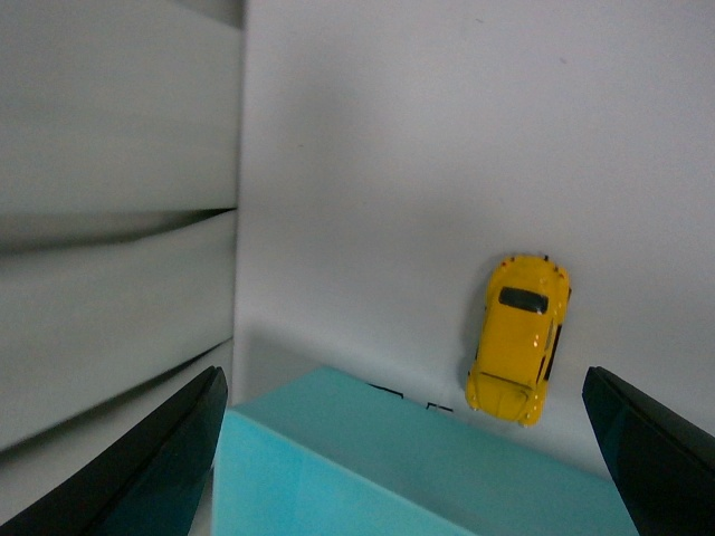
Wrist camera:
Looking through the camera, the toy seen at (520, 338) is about 24.1 centimetres away.
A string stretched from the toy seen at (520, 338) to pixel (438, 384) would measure 8.8 centimetres.
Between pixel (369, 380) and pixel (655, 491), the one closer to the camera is pixel (655, 491).
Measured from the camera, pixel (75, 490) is 6.3 centimetres away.
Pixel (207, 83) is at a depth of 30.2 centimetres.
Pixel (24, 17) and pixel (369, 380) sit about 28.4 centimetres from each other.
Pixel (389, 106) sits 29.4 centimetres from the camera.
